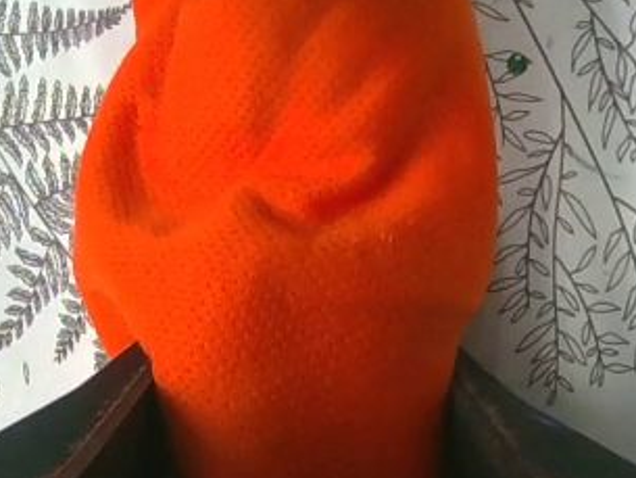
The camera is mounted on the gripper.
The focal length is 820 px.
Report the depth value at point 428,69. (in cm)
11.1

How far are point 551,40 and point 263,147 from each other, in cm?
6.5

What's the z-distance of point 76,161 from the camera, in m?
0.190

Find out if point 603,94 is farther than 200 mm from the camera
no

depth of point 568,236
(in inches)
5.8

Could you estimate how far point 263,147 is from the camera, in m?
0.111

